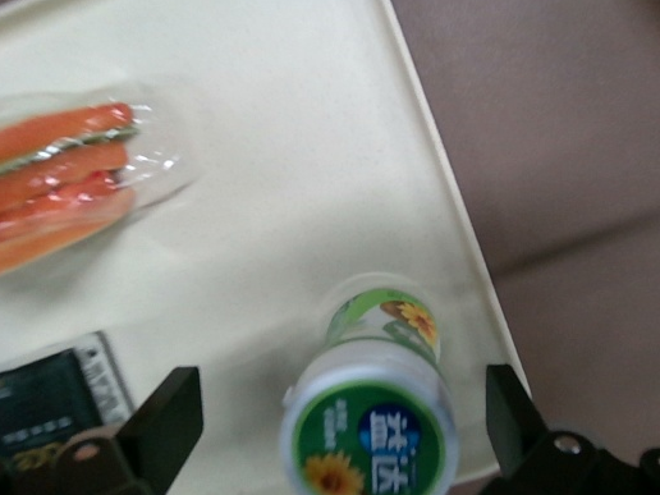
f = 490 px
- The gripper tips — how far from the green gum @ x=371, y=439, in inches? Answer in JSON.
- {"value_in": 0.8}
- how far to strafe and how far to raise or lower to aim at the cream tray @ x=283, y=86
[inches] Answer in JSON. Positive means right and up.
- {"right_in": -1.3, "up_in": 3.8}
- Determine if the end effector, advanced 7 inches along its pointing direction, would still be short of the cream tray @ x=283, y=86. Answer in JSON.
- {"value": false}
